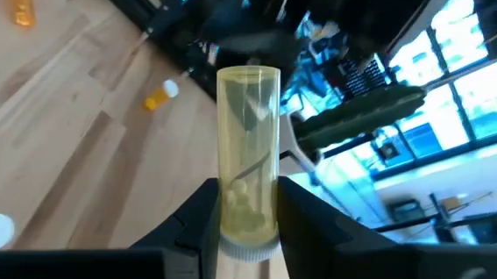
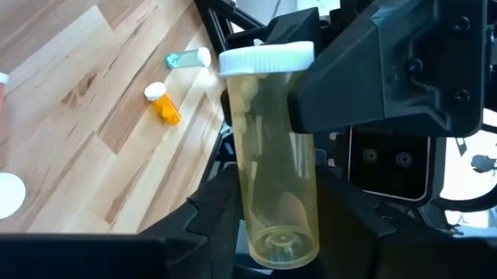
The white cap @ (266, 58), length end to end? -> 27 millimeters.
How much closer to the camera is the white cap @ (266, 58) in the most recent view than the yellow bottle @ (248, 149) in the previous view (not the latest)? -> 22 millimeters.
